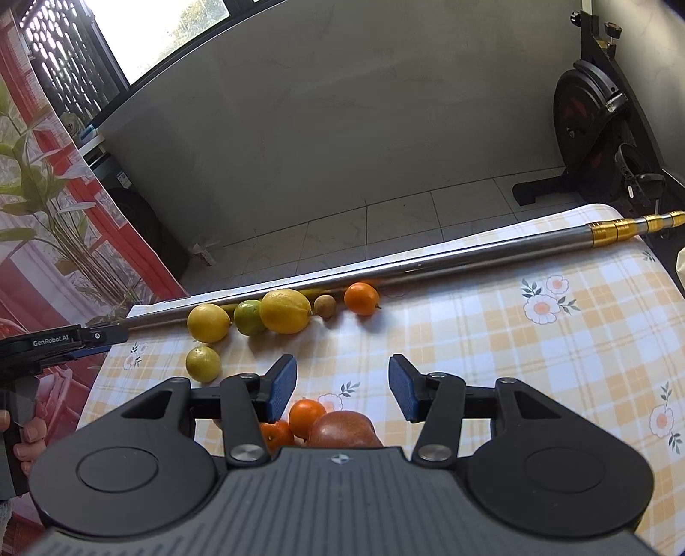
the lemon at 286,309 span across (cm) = 6.1
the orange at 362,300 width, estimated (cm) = 3.6
